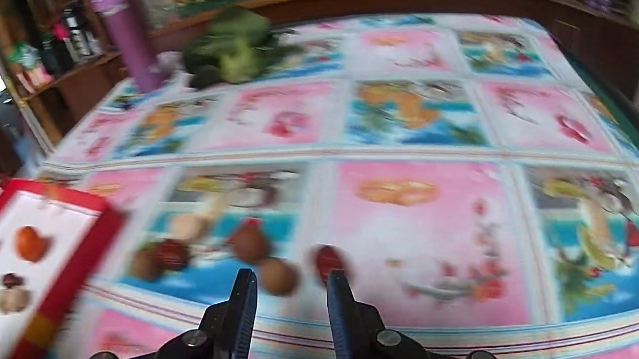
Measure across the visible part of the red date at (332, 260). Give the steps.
True span: about 1.8 cm
Edge pixels: (314, 268), (343, 256)
Apparent span = sqrt((343 - 314)^2 + (268 - 256)^2) = 31 px
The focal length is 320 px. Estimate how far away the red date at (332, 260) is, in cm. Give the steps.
Distance = focal length * true span / apparent span = 320 * 1.8 / 31 = 18.6 cm
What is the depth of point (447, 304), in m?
0.143
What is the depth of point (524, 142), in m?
0.209
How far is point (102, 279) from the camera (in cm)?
20.6
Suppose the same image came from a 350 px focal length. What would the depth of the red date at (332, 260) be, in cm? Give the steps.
Distance = focal length * true span / apparent span = 350 * 1.8 / 31 = 20.3 cm
